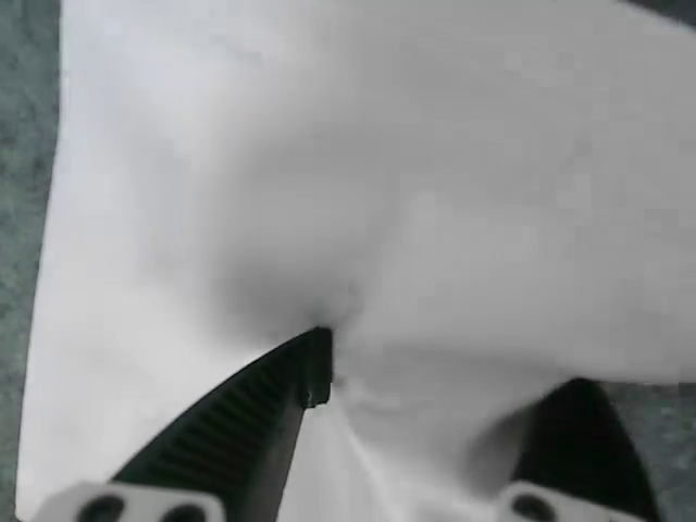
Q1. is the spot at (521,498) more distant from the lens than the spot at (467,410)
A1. no

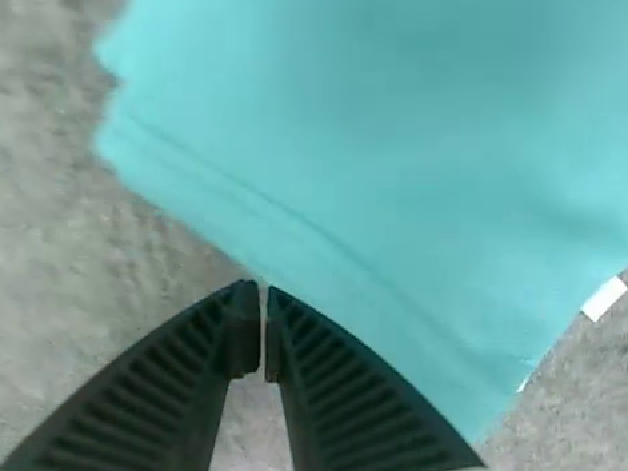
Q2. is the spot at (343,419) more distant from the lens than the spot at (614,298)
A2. no

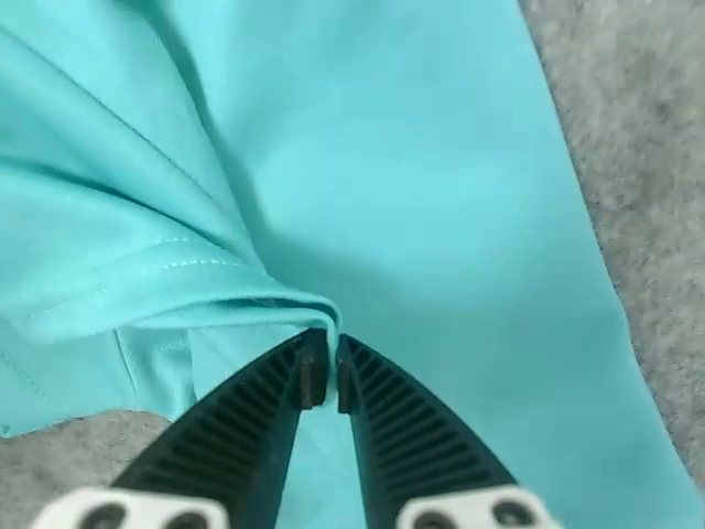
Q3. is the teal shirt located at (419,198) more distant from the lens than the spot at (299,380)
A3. yes

